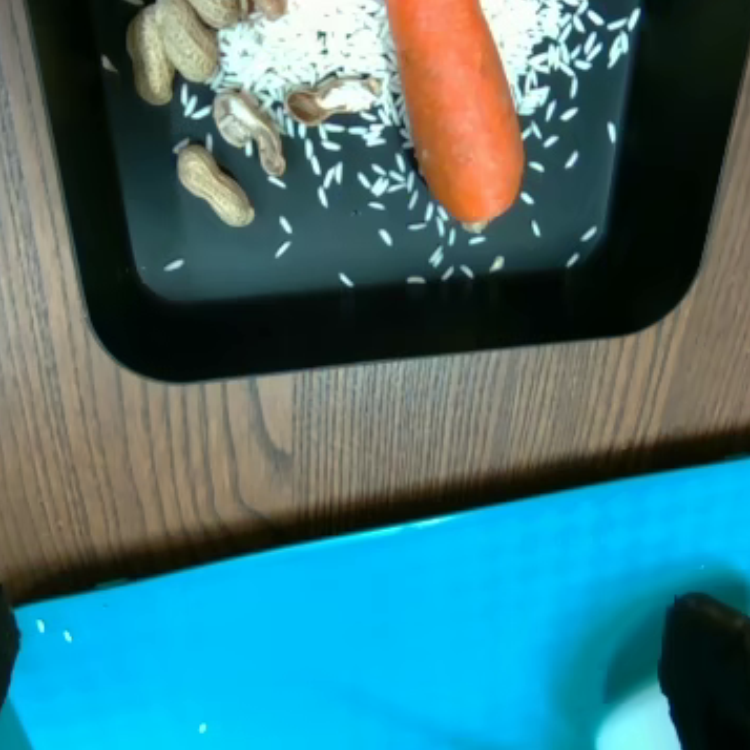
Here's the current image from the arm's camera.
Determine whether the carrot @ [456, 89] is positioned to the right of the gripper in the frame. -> Yes.
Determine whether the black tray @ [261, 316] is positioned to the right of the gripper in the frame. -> No.
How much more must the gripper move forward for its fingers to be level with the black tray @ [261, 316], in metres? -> 0.144 metres.
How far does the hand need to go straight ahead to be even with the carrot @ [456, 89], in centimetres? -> 13.2 centimetres.
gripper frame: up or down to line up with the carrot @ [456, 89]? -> Up.
